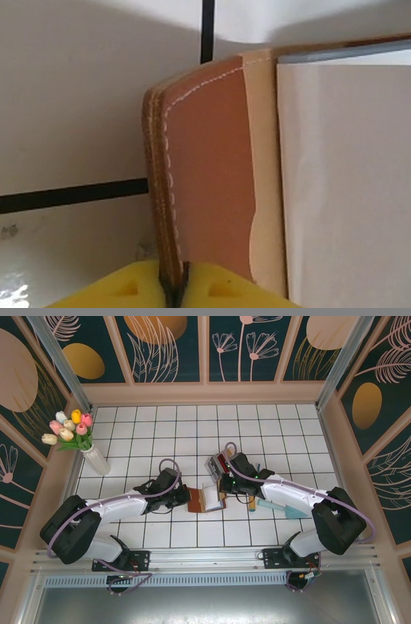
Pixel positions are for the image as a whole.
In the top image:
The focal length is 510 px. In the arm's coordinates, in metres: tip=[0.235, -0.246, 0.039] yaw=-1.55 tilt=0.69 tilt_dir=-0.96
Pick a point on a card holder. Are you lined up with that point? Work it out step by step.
Card holder: pixel (201, 160)
Where the gripper would land if lowered straight down: (99, 238)
Offset right in the image ≈ 0.021 m
Offset up in the image ≈ 0.019 m
Image right, in the arm's axes = (cos(yaw), sin(yaw)) = (cos(-1.55), sin(-1.55)) = (0.021, -1.000)
Image up, in the arm's axes = (-sin(yaw), cos(yaw)) = (1.000, 0.021)
Move = offset right × image right + offset up × image up = 0.021 × (0.021, -1.000) + 0.019 × (1.000, 0.021) = (0.019, -0.021) m
Target = tip + move = (0.235, -0.246) + (0.019, -0.021) = (0.254, -0.267) m
Distance to move = √(0.019² + (-0.021)²) = 0.028 m
Lined up (within 0.02 m)? 0.028 ≥ 0.02, so no
